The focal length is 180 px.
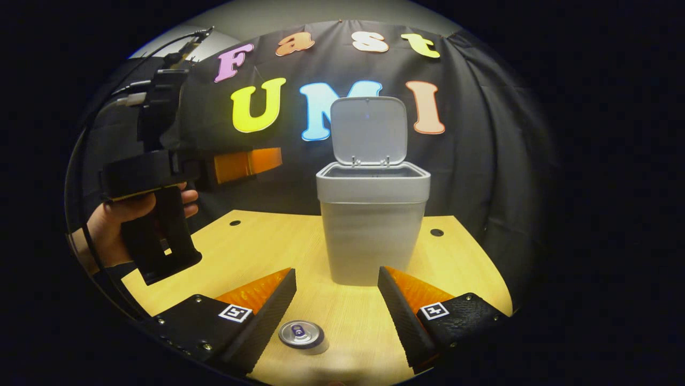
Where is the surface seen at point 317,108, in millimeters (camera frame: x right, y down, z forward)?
(-93, -410, 600)

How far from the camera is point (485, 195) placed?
64.7 centimetres

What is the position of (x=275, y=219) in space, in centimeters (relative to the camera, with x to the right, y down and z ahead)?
(-27.7, 10.4, 68.2)

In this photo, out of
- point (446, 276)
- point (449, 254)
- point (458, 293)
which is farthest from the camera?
point (449, 254)

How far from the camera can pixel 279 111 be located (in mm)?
610

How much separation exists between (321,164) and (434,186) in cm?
50.4

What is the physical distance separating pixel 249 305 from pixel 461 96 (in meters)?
0.986

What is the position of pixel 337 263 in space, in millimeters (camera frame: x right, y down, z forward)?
(-6, 153, 325)

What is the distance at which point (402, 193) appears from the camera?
0.821 ft

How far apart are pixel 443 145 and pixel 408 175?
16.45 inches

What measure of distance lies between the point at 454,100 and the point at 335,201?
0.787 meters

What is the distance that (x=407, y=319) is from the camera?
6.8 centimetres

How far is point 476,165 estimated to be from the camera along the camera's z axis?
0.613m

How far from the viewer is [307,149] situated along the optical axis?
661 mm

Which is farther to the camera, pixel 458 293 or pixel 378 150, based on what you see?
pixel 378 150

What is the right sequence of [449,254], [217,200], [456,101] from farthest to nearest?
1. [217,200]
2. [456,101]
3. [449,254]

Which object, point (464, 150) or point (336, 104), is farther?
point (464, 150)

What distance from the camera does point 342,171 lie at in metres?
0.422

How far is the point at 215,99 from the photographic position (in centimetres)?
57.2

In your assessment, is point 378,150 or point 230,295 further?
point 378,150

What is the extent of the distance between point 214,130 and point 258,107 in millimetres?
288

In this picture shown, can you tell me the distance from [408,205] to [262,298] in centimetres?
24.3

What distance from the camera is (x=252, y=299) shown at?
83mm
